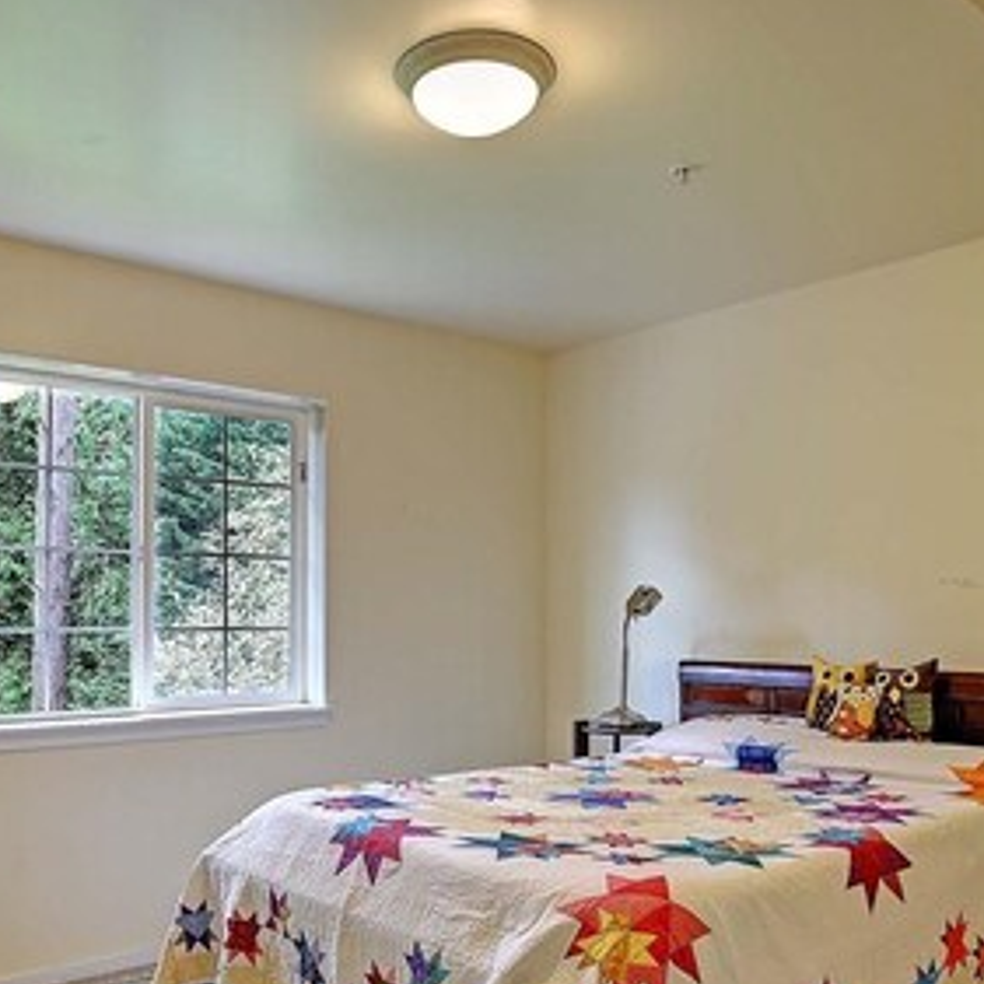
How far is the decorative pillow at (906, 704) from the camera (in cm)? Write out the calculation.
Endpoints: (917, 662), (917, 740)
True size: about 23.6 cm
Size in pixels = 740 - 662 = 78 px
Focal length: about 1040 px
Depth = focal length * true size / size in pixels = 1040 * 23.6 / 78 = 314.7 cm
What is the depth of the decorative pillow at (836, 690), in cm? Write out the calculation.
Endpoints: (862, 661), (862, 737)
True size: about 24.1 cm
Size in pixels = 737 - 661 = 76 px
Depth = focal length * true size / size in pixels = 1040 * 24.1 / 76 = 329.8 cm
